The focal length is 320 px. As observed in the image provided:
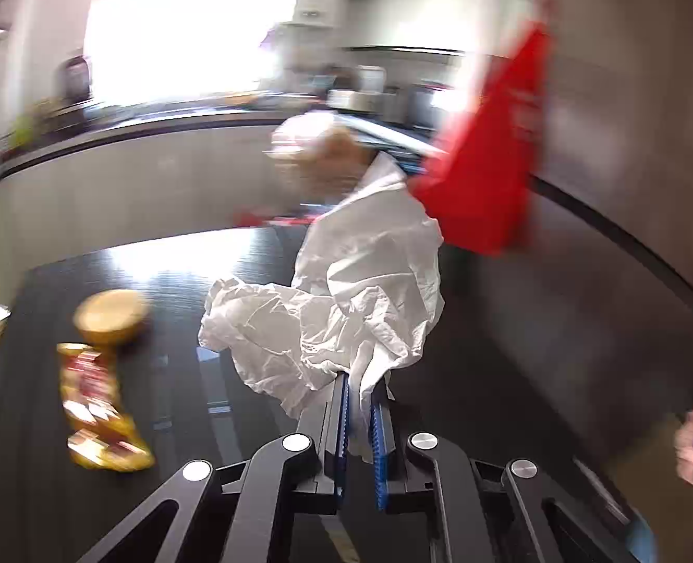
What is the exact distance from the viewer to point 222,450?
0.24 m

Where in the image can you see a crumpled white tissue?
[346,309]

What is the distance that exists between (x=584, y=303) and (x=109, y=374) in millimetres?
981

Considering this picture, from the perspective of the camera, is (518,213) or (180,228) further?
(180,228)

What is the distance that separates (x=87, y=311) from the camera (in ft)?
0.93

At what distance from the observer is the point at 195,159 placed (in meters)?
1.45

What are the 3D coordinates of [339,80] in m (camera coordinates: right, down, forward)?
(-0.056, -1.306, 1.785)

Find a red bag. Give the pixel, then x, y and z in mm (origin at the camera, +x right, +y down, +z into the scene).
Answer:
[487,173], at (372, -295, 768)

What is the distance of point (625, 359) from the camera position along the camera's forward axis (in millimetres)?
575

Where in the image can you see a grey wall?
[654, 189]

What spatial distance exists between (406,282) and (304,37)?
93.02 inches

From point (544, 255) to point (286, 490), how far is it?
36.64 inches

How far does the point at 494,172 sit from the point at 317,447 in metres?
0.86

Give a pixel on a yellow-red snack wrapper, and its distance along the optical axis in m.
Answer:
(98, 413), 0.209 m

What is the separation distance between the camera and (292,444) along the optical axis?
73 millimetres

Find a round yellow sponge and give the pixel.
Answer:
(109, 314)

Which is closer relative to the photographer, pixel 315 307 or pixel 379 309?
pixel 379 309

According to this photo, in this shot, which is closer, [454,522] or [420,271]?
[454,522]

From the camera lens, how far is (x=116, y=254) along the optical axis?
1.454 feet

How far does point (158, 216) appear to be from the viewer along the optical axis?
151.0 cm

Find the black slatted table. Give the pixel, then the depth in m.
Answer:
(200,288), 0.408 m

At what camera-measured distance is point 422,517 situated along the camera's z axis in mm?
208

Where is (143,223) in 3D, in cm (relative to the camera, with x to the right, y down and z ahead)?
(-110.5, -33.2, 147.9)
